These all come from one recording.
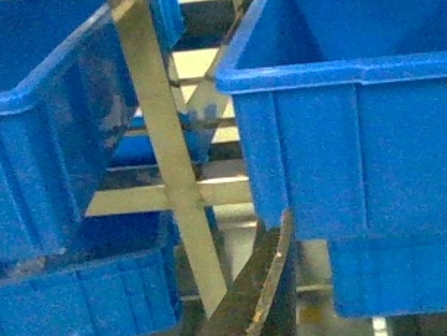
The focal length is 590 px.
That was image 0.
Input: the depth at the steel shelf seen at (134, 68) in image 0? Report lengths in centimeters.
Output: It's about 60.1 centimetres away.
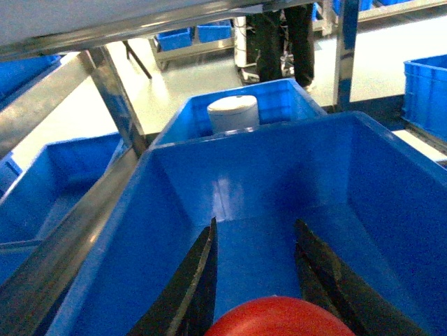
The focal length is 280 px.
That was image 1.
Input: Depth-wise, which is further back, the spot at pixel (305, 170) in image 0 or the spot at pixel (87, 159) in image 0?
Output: The spot at pixel (87, 159) in image 0 is more distant.
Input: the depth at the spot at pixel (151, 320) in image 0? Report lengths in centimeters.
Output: 105.8 centimetres from the camera.
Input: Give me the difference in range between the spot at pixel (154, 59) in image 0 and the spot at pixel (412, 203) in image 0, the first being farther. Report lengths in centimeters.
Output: Depth difference is 9.4 centimetres.
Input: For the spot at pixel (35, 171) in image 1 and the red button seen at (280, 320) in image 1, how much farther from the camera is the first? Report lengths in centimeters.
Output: Around 94.0 centimetres deeper.
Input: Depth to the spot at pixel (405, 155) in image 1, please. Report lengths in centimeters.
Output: I'd say 31.2 centimetres.
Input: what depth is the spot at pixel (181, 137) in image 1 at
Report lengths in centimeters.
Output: About 68.6 centimetres.
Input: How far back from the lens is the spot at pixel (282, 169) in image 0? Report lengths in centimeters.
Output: I'd say 50.2 centimetres.
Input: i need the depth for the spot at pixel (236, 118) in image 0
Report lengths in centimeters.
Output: It's roughly 50.0 centimetres from the lens.
